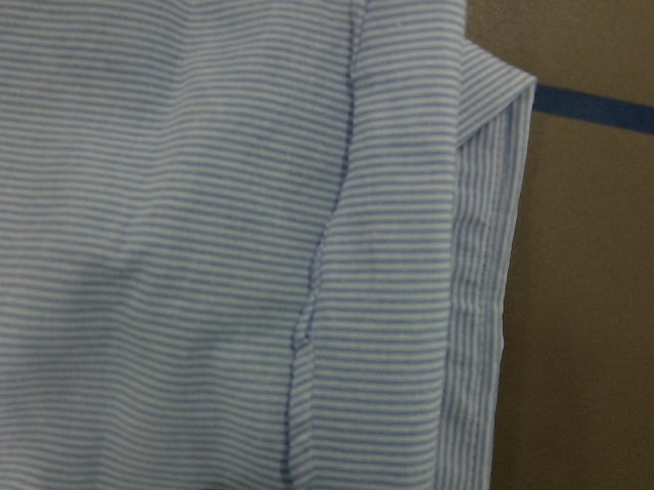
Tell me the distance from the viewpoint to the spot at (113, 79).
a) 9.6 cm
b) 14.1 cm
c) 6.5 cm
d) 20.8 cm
b
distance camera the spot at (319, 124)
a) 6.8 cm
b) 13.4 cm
b
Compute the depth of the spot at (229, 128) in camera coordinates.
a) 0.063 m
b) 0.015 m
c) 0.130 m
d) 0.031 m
c
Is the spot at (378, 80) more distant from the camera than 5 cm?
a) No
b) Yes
b
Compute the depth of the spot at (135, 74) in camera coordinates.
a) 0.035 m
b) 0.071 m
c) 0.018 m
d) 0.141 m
d
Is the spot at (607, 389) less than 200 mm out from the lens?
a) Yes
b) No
a
